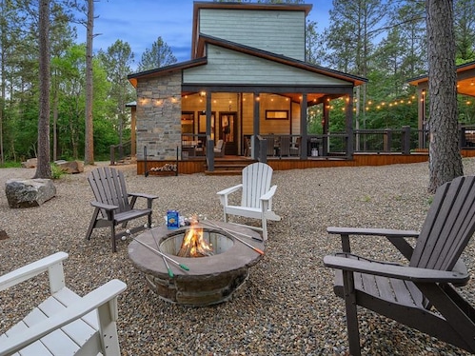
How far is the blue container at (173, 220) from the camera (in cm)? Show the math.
Edges: (172, 209), (172, 228)
Physical size ~ 20.2 cm
Size in pixels = 228 - 209 = 19 px
Focal length ~ 280 px
Distance = focal length * physical size / size in pixels = 280 * 20.2 / 19 = 297.7 cm
